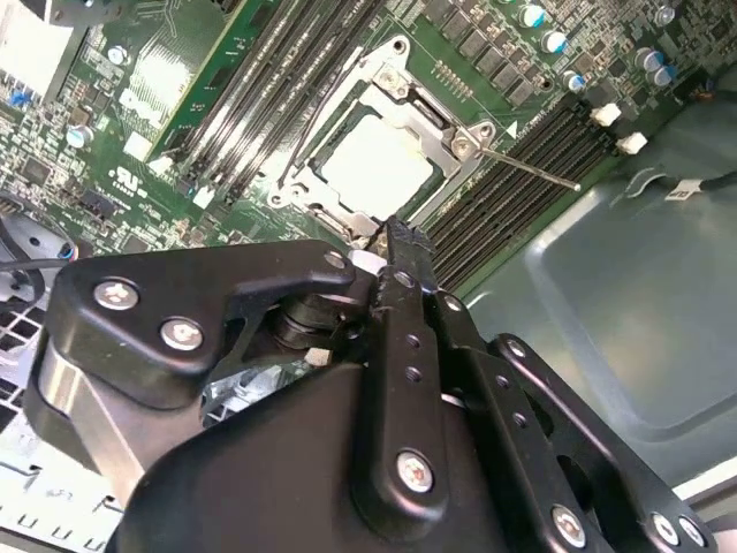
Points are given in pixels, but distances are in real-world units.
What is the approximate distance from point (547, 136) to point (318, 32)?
0.116m

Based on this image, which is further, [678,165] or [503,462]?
[678,165]

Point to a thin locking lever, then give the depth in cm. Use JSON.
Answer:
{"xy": [536, 169], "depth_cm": 22.2}

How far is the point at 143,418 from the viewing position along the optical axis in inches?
2.57

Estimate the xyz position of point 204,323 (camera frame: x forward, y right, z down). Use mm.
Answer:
(73, -26, 8)

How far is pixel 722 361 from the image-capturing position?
141mm

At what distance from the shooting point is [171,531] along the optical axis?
48 mm

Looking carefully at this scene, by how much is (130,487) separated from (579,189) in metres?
0.233

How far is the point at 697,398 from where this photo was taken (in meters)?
0.140

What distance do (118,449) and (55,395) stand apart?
17mm

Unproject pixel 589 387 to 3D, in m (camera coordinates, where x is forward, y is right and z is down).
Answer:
(0.172, 0.084, 0.043)

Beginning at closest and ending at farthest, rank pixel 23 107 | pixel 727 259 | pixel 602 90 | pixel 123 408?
pixel 123 408 < pixel 727 259 < pixel 602 90 < pixel 23 107

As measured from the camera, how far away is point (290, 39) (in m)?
0.195

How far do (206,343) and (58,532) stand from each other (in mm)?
276

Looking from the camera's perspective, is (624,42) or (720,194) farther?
(624,42)

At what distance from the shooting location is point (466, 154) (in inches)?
8.56

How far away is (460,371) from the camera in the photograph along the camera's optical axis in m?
0.098

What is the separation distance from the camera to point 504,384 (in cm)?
9.3
